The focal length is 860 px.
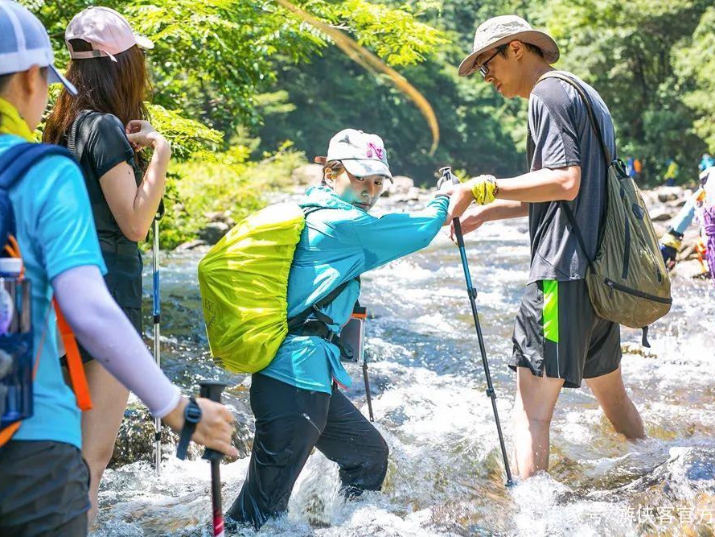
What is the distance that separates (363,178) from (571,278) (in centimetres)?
104

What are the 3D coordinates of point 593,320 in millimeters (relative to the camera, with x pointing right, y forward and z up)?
(1095, 3984, -239)

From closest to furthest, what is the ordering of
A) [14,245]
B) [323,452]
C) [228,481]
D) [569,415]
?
[14,245] → [323,452] → [228,481] → [569,415]

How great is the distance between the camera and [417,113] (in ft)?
173

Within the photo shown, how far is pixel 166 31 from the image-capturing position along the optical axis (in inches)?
289

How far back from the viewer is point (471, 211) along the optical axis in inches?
175

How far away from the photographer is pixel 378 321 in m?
10.5

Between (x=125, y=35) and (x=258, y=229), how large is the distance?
904 mm

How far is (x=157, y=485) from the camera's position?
4.69m

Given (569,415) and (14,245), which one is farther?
(569,415)

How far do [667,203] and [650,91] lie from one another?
15659 millimetres

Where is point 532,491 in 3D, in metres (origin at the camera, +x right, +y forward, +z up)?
(0.81, 3.98, -1.03)

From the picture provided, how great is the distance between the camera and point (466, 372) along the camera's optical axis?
7768mm

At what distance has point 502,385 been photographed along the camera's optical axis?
7.13 metres

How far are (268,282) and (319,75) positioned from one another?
168 feet

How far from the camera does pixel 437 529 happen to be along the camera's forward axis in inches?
152

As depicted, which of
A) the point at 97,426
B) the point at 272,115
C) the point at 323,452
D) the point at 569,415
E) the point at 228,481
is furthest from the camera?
the point at 272,115

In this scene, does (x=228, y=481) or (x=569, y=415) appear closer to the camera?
(x=228, y=481)

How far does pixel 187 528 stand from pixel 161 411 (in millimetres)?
2228

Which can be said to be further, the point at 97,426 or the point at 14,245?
the point at 97,426

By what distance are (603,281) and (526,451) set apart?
2.82 ft

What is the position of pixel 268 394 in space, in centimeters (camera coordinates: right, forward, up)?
(-36, 347, -51)

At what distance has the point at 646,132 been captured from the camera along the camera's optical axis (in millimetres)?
39963
